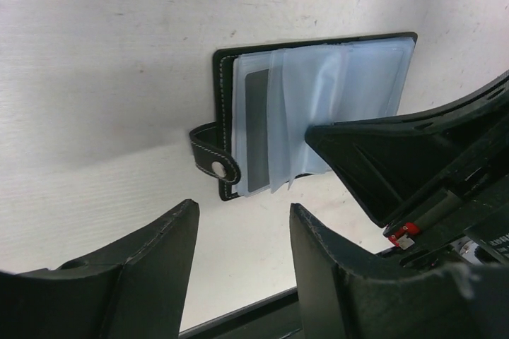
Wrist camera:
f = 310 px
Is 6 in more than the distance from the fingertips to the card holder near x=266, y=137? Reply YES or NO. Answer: YES
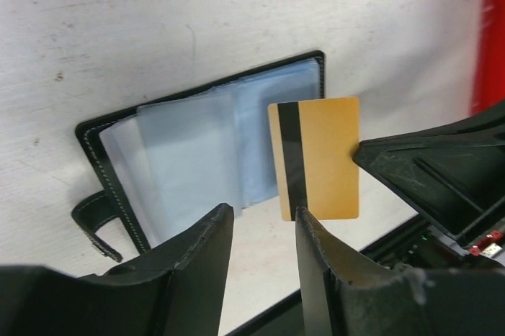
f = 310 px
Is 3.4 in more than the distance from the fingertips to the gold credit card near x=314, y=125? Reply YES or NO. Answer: YES
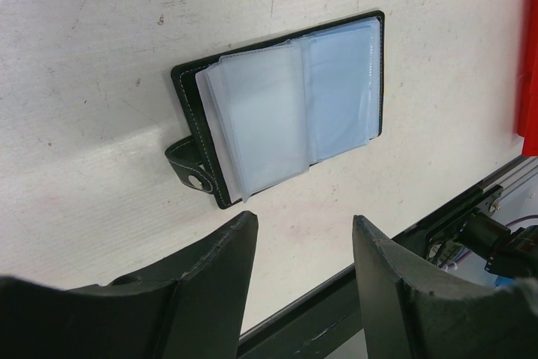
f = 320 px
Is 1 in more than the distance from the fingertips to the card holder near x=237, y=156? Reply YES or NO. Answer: NO
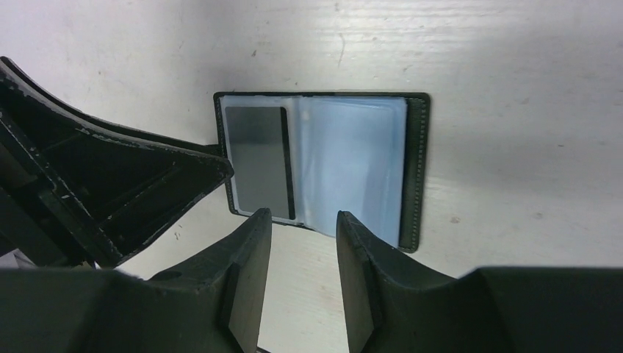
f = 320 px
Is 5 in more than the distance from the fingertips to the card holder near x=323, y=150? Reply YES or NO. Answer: YES
